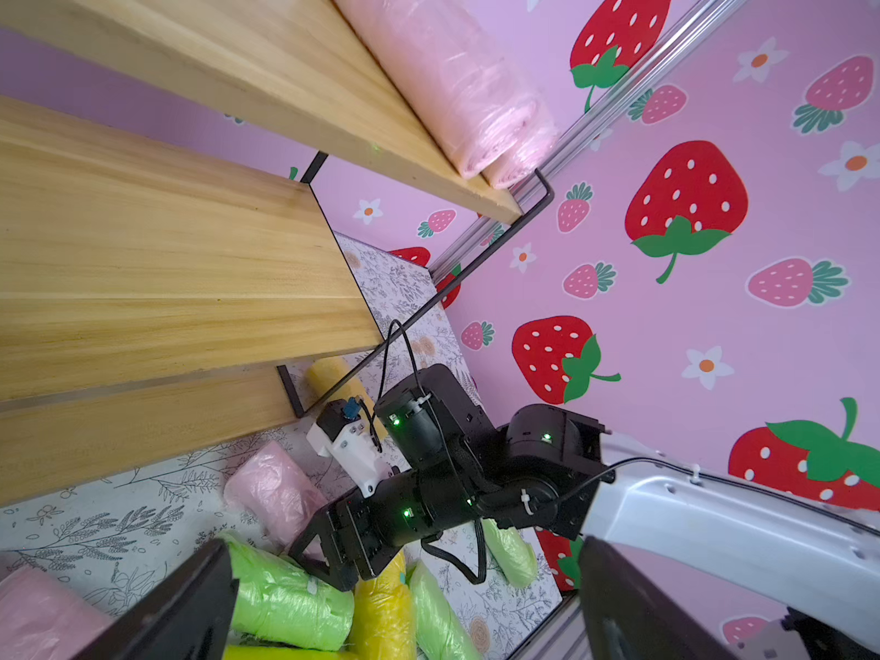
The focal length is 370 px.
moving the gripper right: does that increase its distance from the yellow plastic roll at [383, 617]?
yep
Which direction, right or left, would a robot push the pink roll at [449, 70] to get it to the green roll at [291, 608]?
left
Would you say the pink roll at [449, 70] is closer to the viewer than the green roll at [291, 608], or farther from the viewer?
closer
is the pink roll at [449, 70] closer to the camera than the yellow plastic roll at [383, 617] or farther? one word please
closer
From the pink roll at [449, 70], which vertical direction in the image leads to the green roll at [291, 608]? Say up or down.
down
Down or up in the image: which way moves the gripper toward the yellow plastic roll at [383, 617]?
down
